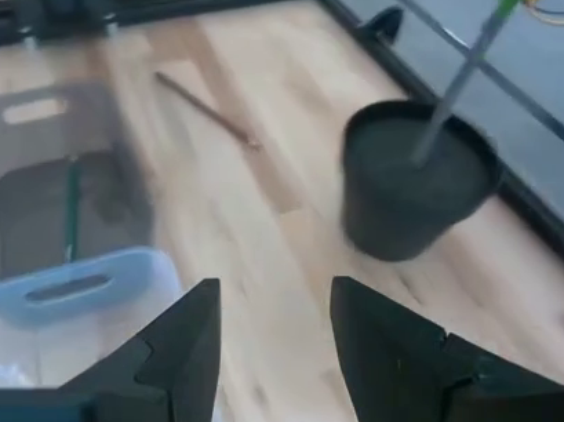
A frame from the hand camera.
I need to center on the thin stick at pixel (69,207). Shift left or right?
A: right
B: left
B
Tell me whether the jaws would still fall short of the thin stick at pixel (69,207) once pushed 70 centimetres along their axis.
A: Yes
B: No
B
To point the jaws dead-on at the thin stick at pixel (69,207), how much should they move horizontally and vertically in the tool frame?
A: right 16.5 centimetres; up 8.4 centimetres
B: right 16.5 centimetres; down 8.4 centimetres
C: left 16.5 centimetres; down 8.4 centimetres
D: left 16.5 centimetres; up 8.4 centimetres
C
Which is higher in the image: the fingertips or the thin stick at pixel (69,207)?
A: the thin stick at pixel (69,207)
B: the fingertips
A
